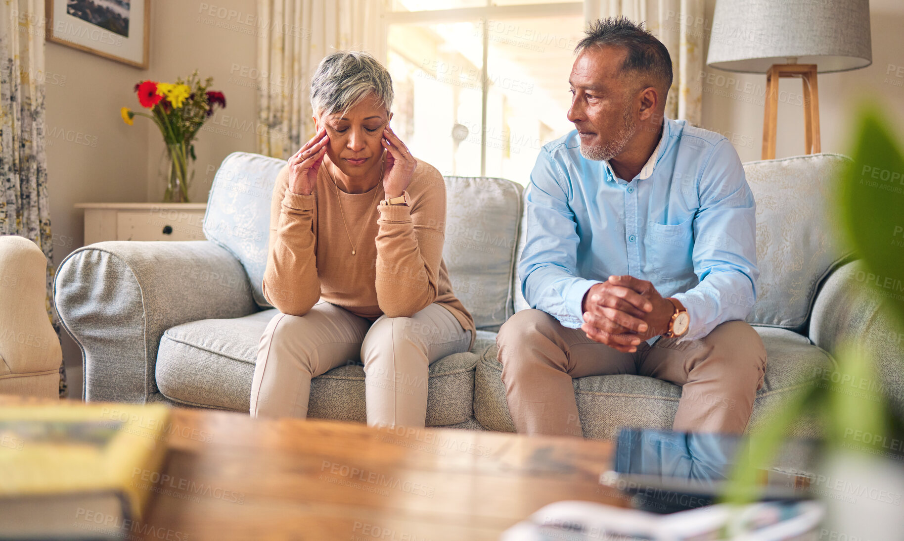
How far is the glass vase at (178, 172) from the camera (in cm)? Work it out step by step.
Edges: (178, 143), (176, 202)
True size ≈ 27.3 cm
Size in pixels = sqrt((178 - 176)^2 + (202 - 143)^2) = 59 px
Focal length ≈ 660 px
Distance = focal length * true size / size in pixels = 660 * 27.3 / 59 = 305.4 cm
